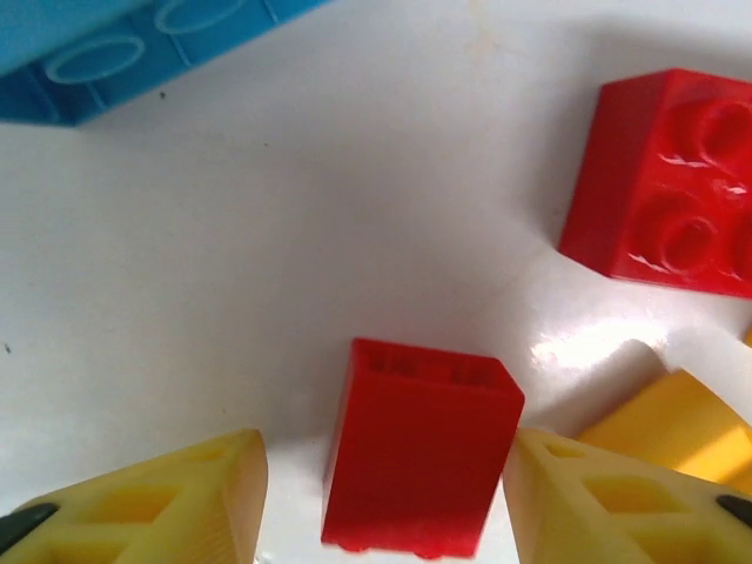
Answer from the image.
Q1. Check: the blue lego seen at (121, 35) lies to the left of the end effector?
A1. Yes.

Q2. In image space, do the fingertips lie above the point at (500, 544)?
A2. Yes.

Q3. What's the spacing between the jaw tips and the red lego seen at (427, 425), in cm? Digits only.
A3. 1.7

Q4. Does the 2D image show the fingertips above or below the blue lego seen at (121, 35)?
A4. Below.

